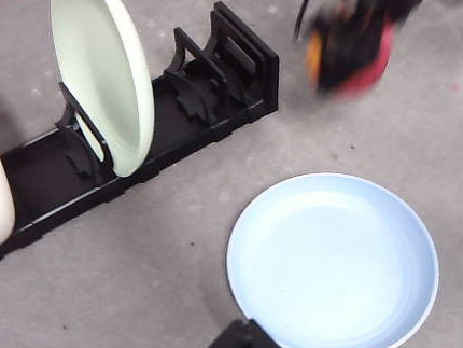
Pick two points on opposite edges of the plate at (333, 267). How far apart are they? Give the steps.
Physical size: about 19.8 cm
Edges: (255, 198), (412, 334)
Size in the image = sqrt((412 - 255)^2 + (334 - 198)^2) = 208 px
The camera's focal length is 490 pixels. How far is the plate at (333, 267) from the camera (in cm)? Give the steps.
Distance from the camera = focal length * physical size / size in the image = 490 * 19.8 / 208 = 46.6 cm
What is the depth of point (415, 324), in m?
0.434
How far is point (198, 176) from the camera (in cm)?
54.8
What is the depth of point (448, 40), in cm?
63.1
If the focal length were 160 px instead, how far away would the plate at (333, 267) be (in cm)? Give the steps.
Distance from the camera = focal length * physical size / size in the image = 160 * 19.8 / 208 = 15.2 cm
